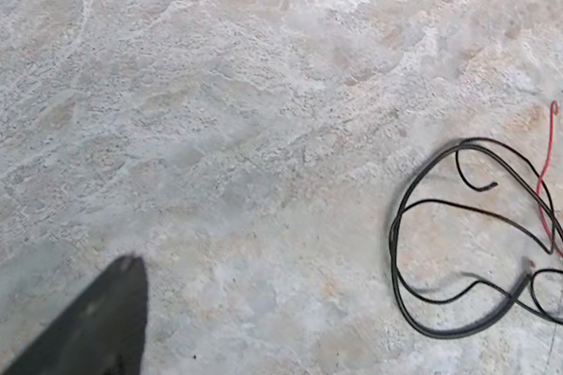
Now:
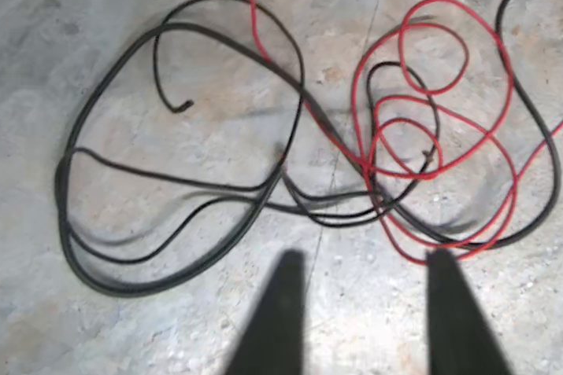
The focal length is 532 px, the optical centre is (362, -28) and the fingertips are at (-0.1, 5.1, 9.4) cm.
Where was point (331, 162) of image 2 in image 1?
[560, 282]
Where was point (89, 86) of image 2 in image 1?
[411, 172]
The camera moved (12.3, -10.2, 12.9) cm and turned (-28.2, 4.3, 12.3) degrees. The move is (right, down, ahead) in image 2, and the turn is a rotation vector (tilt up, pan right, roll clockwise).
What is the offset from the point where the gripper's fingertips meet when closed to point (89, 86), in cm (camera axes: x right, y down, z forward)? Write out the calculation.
In image 1: (411, 172)
Lens distortion: small
With the camera's turn undone = (411, 172) rotated by (28.2, -4.3, -12.3) degrees = (380, -107)
Disparity in x = 380 - 89 = 291 px
Pixels from centre = 380 - 362 = 18 px
Depth = (focal length * move right - pixels from centre * move ahead) / disparity = (532 * 12.3 - 18 * 12.9) / 291 = (6543.6 - 232.2) / 291 = 6311.4 / 291 = 21.7 cm
Right of the camera ~ -11.2 cm
Down from the camera ~ 4.3 cm
From the fingertips = (right, down, depth) - fingertips = (-11.2, 4.3, 21.7) - (-0.1, 5.1, 9.4) = (-11.1, -0.8, 12.3) cm
Is that point where the fingertips would close? no
